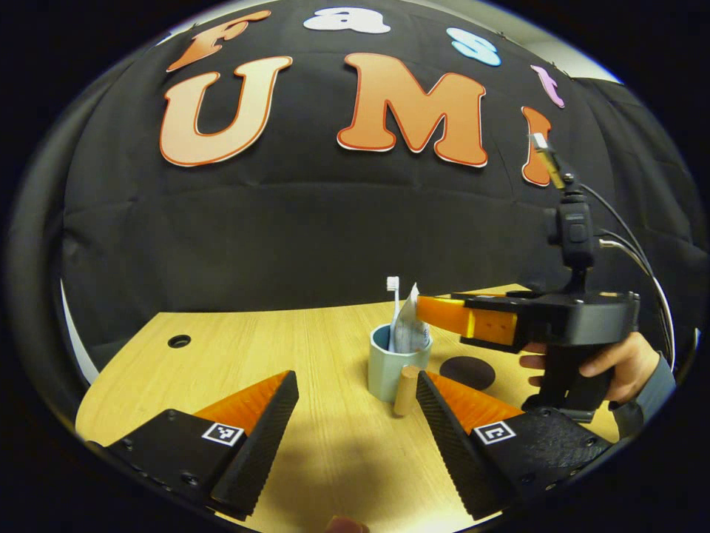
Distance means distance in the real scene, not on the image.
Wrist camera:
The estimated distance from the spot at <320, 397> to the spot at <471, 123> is 0.739 metres.
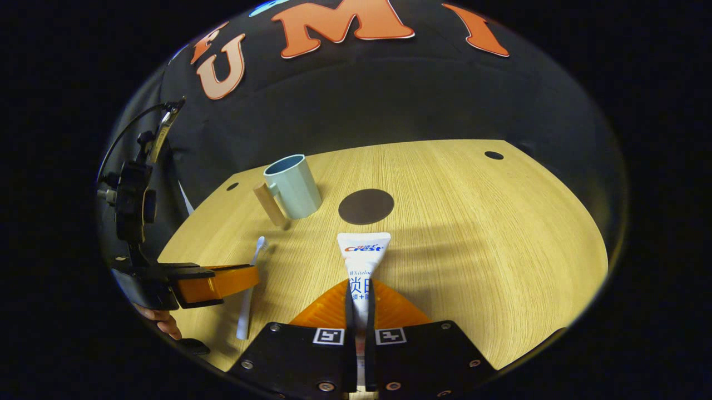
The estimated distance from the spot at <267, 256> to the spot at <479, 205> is 0.337 metres.
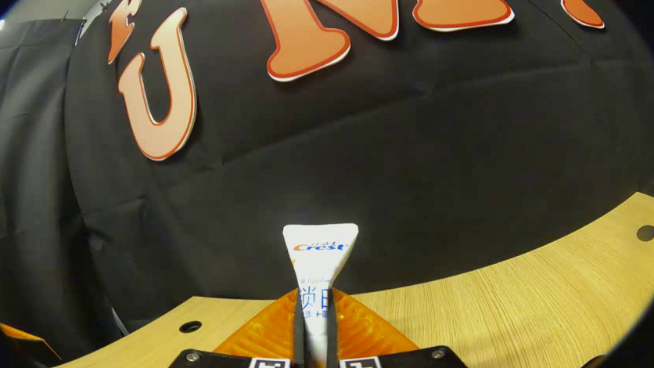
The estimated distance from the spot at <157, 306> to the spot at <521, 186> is 0.827 metres.
